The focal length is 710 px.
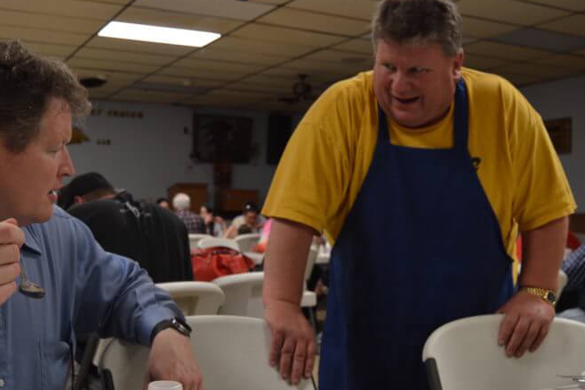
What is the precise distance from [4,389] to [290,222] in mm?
799

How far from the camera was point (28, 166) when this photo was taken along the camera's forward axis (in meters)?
1.33

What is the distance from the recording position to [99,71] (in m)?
9.36

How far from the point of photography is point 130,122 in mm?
12344

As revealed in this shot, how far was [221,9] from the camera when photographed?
645cm

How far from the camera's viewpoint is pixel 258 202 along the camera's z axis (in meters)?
13.2

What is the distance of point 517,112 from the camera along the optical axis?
198cm

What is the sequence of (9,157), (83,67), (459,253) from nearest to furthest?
(9,157)
(459,253)
(83,67)

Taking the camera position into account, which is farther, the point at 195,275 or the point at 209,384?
the point at 195,275

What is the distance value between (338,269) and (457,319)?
1.13ft

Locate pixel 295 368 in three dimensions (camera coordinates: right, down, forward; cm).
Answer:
(1, 40, 163)

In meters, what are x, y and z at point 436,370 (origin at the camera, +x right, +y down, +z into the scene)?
(0.34, 0.42, 1.69)

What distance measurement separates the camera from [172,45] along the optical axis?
788cm

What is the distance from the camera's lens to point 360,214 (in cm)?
192

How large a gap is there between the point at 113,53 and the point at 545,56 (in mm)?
5008

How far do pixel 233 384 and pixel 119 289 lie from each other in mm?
346

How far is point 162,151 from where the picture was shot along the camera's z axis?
41.4ft

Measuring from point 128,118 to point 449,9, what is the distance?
36.1 feet

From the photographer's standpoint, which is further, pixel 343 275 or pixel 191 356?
pixel 343 275

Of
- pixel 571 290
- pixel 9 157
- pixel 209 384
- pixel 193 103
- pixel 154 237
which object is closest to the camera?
pixel 9 157

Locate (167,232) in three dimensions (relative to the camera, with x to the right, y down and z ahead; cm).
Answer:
(-60, 18, 337)

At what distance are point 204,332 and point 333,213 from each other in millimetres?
506

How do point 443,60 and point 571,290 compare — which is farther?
point 571,290
